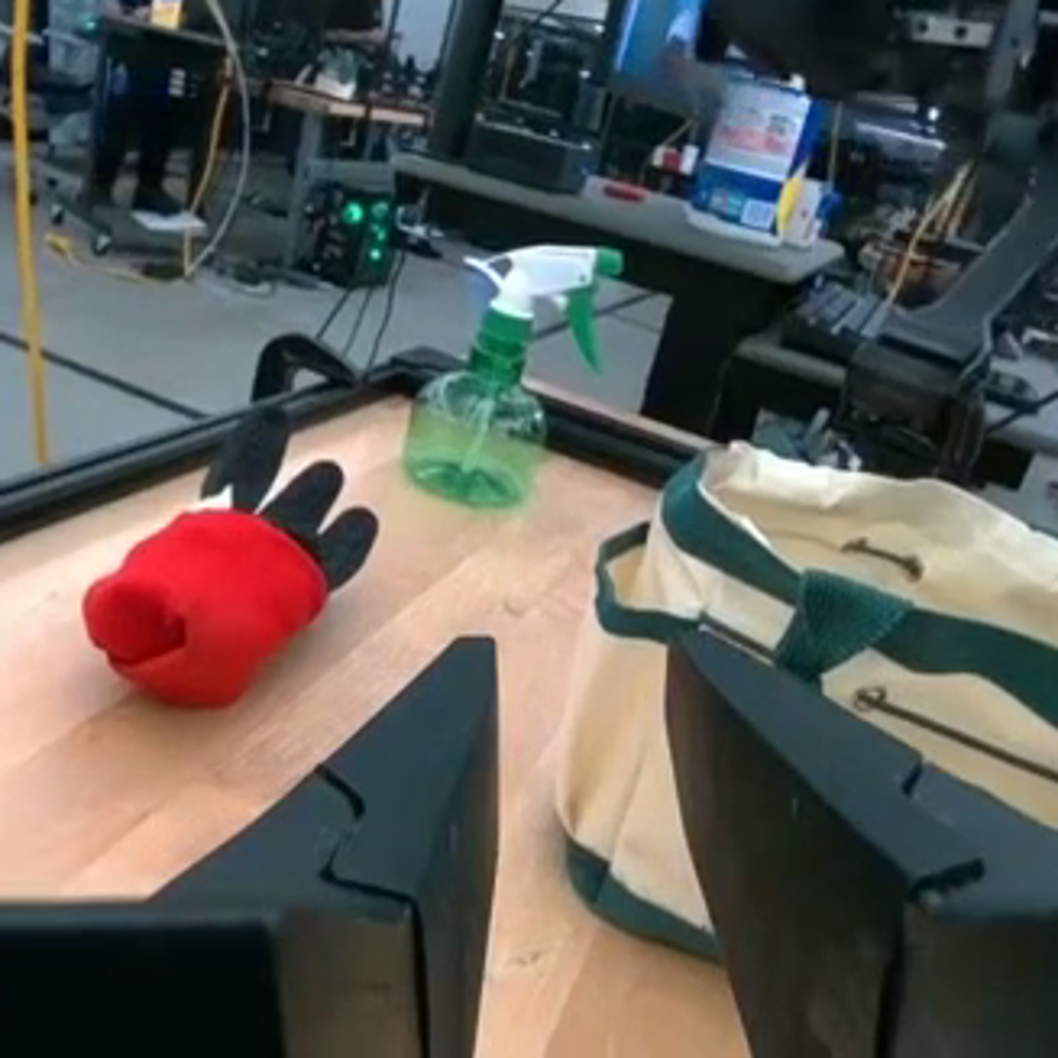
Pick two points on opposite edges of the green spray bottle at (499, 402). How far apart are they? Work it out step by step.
True span ≈ 16.6 cm
Endpoints: (462, 504), (557, 246)
Span in pixels = √((557 - 462)² + (504 - 246)²) = 275 px
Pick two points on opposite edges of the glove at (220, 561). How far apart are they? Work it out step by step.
True span ≈ 6.5 cm
Endpoints: (175, 519), (299, 633)
Span in pixels = √((299 - 175)² + (633 - 519)²) = 168 px
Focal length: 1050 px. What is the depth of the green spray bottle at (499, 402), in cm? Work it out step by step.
Depth = focal length × true span / span in pixels = 1050 × 16.6 / 275 = 63.4 cm
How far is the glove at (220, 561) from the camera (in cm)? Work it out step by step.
Depth = focal length × true span / span in pixels = 1050 × 6.5 / 168 = 40.6 cm
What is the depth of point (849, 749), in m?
0.077
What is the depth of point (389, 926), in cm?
5.3
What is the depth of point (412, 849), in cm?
6.3
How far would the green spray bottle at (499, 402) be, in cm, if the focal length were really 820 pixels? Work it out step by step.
Depth = focal length × true span / span in pixels = 820 × 16.6 / 275 = 49.5 cm
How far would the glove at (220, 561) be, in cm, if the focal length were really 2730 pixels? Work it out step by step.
Depth = focal length × true span / span in pixels = 2730 × 6.5 / 168 = 105.6 cm
